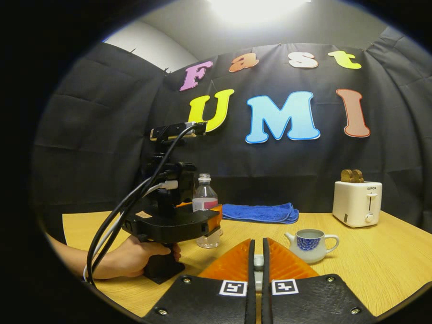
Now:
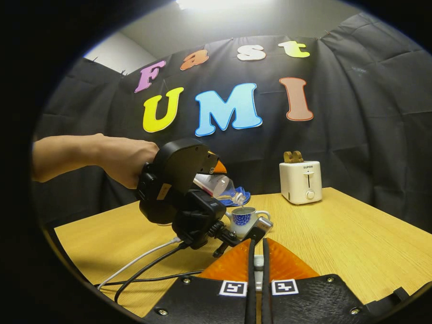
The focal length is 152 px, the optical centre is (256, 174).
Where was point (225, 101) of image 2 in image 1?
[279, 108]
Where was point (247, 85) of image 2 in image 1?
[304, 93]
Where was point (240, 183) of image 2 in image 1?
[290, 199]
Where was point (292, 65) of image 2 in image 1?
[346, 76]
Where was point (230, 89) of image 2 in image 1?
[285, 96]
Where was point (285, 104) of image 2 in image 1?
[343, 118]
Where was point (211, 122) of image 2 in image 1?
[264, 129]
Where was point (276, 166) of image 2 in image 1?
[331, 184]
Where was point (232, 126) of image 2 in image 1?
[287, 136]
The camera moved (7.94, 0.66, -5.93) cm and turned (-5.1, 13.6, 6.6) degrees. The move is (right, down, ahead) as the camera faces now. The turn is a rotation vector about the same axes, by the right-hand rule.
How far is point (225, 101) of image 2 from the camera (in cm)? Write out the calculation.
In image 1: (279, 108)
Lens distortion: too large to triangulate
Depth: about 72.3 cm
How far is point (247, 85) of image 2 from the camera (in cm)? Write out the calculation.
In image 1: (304, 93)
Lens distortion: too large to triangulate
Depth: about 71.9 cm
